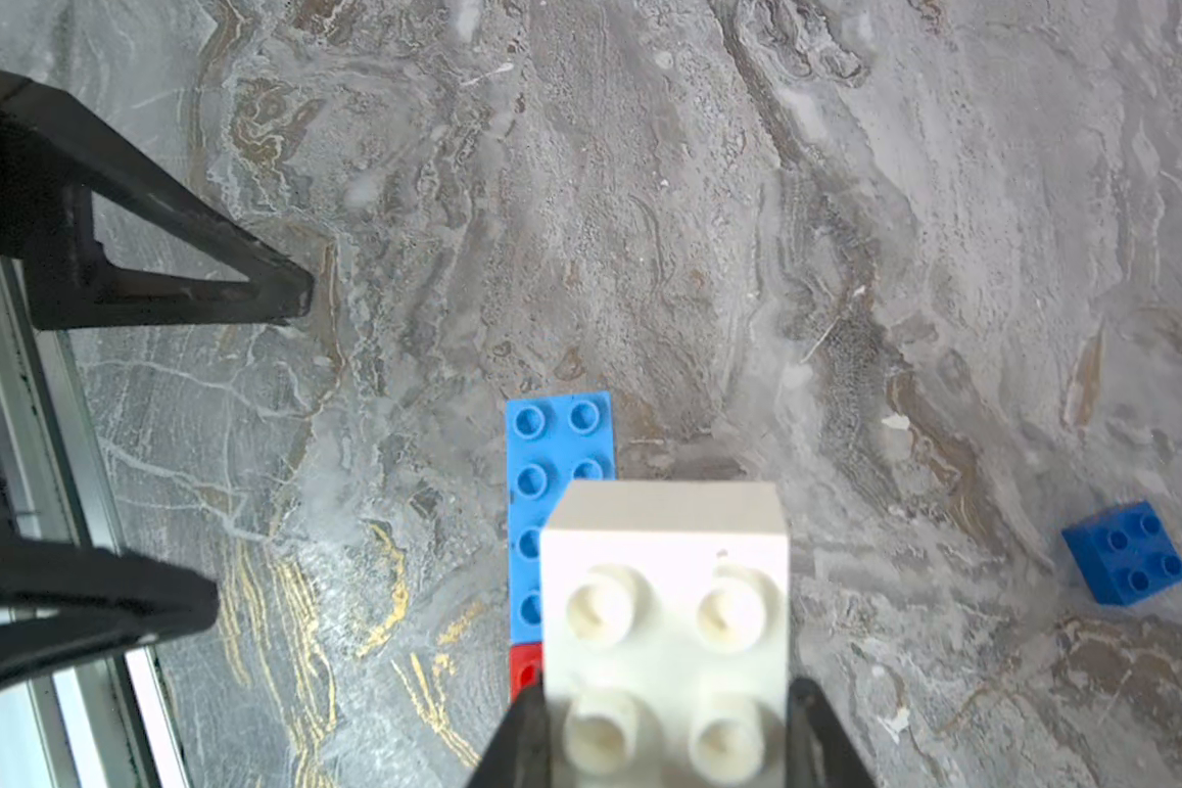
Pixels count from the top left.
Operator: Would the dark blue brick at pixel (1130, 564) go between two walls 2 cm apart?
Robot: no
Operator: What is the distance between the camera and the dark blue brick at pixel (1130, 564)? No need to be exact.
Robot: Looks like 29 cm.
